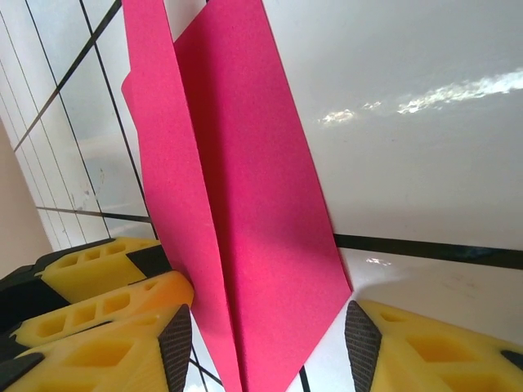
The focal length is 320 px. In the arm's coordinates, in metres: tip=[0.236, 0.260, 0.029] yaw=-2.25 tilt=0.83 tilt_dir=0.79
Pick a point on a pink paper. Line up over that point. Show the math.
Pink paper: pixel (231, 184)
Going straight down, the gripper lands at: (308, 291)
Gap right in the image ≈ -0.034 m
Gap up in the image ≈ 0.029 m
Image right, in the arm's axes = (cos(yaw), sin(yaw)) = (cos(-2.25), sin(-2.25)) = (-0.628, -0.778)
Image up, in the arm's axes = (-sin(yaw), cos(yaw)) = (0.778, -0.628)
Move = gap right * image right + gap up * image up = -0.034 * (-0.628, -0.778) + 0.029 * (0.778, -0.628) = (0.044, 0.008) m
New position = tip + move = (0.236, 0.260) + (0.044, 0.008) = (0.280, 0.268) m
Distance to move = sqrt(0.044^2 + 0.008^2) = 0.045 m
Lined up before the move (within 0.02 m)? 0.045 >= 0.02, so no
